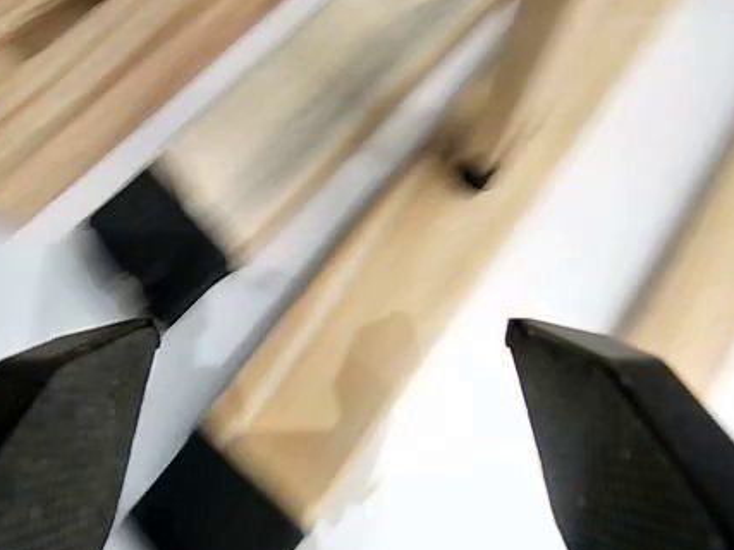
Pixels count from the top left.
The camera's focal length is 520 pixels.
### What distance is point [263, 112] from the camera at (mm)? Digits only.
145

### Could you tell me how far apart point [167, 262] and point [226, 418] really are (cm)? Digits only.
4.2

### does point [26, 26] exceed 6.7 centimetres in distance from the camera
yes

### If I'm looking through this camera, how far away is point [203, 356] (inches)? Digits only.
5.6

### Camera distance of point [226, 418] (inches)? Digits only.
5.0

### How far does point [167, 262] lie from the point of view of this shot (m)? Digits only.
0.129

